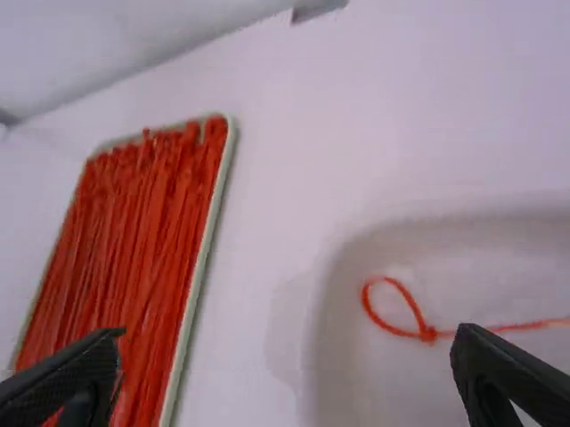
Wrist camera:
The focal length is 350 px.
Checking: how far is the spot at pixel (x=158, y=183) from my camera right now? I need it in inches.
14.0 inches

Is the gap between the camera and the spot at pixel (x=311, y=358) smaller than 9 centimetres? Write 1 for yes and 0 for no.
0

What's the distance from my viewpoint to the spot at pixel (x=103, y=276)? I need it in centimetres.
35.3 centimetres

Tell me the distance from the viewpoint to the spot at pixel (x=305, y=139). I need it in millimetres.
302 millimetres

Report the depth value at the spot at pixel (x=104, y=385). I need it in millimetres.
88 millimetres

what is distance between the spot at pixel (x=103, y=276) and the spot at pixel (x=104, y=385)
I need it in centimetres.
29.9 centimetres

